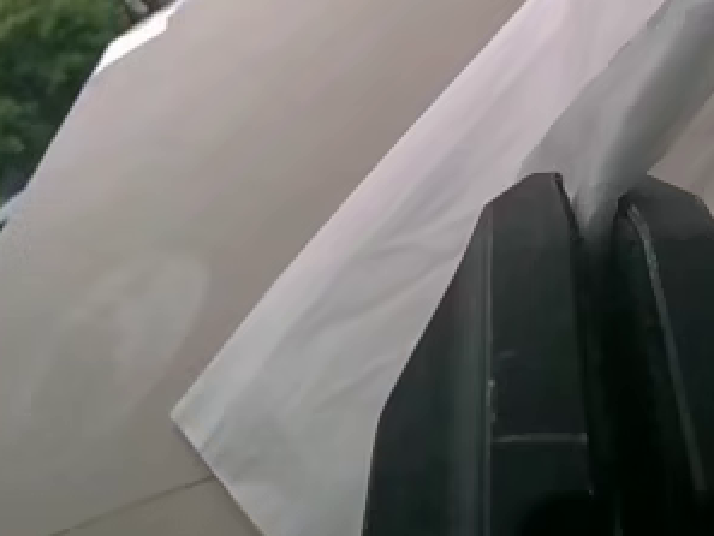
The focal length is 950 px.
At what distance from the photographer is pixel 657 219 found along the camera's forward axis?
3.02 inches

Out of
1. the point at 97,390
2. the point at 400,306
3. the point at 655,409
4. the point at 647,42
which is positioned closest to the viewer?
the point at 655,409

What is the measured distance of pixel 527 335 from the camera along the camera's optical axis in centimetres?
6.8

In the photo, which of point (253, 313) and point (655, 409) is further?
point (253, 313)

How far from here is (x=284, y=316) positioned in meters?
0.297

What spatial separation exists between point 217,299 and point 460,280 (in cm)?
27.1

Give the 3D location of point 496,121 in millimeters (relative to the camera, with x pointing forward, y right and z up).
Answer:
(272, 40, 43)

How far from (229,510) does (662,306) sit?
0.203 m

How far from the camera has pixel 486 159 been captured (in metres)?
0.263

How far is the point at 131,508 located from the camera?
288mm

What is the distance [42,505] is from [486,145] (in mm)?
182

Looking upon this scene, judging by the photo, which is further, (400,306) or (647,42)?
(400,306)

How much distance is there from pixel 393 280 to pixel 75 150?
18.49 inches

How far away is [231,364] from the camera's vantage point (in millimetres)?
303

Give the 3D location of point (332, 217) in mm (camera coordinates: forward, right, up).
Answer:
(323, -8, 17)

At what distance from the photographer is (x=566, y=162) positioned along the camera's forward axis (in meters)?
0.089

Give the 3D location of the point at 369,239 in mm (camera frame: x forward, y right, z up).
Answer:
(283, 4, 9)

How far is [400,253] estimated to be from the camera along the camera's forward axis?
0.875 ft

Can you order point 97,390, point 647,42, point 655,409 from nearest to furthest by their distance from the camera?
1. point 655,409
2. point 647,42
3. point 97,390

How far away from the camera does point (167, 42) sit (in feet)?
2.256

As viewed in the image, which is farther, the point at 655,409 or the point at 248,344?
the point at 248,344

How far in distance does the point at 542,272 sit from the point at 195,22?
627mm
